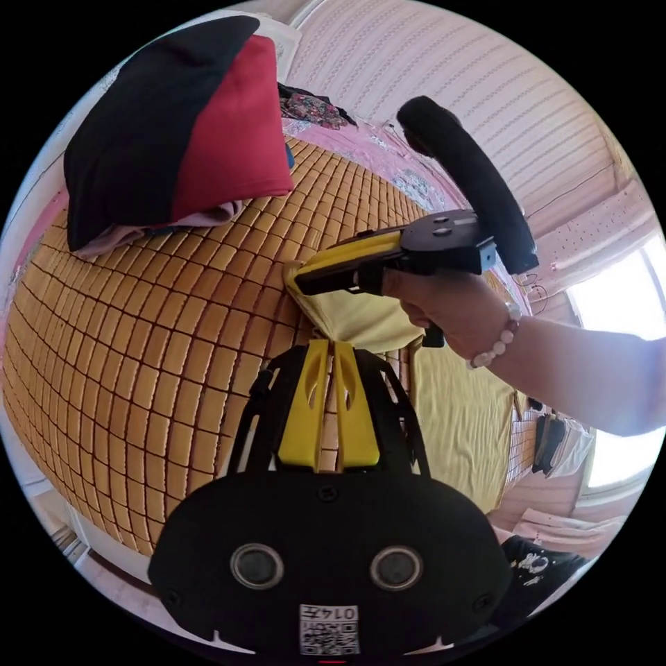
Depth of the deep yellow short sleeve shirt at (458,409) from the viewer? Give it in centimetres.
29.2 centimetres.

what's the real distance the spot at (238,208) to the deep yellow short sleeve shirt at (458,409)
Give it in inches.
17.7 inches.

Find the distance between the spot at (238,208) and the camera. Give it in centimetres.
18.7 centimetres.

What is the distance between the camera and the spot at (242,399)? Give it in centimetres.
16.3 centimetres.

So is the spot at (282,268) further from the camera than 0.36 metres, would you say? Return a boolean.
False

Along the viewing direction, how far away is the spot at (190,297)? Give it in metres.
0.164 metres.

